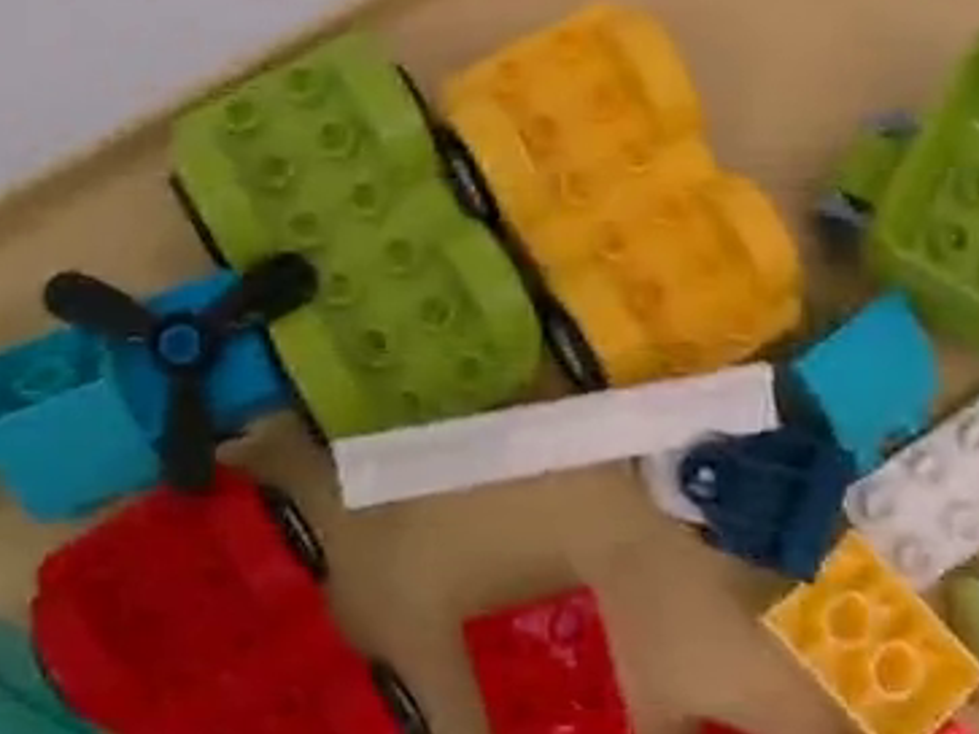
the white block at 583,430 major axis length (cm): 9.6
